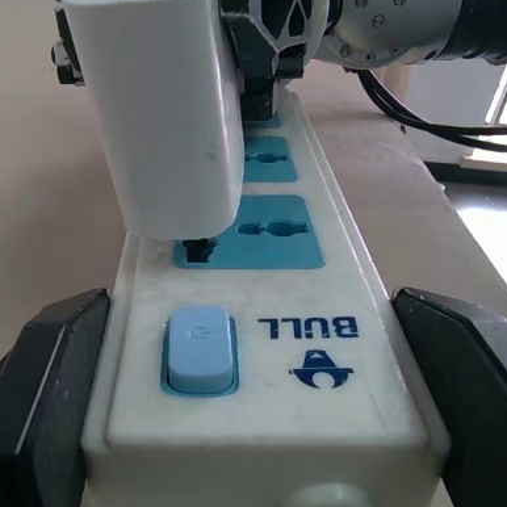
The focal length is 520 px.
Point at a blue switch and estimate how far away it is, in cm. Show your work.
Position in the image: (201, 359)
Edge pixels: (164, 350), (235, 350)
Size in pixels = 235 - 164 = 71 px
Real size ≈ 1.2 cm
Depth = focal length · real size / size in pixels = 520 · 1.2 / 71 = 8.8 cm
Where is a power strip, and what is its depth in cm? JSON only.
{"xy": [206, 477], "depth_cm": 8.1}
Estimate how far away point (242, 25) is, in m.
0.086
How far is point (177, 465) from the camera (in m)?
0.079
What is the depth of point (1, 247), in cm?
16.8
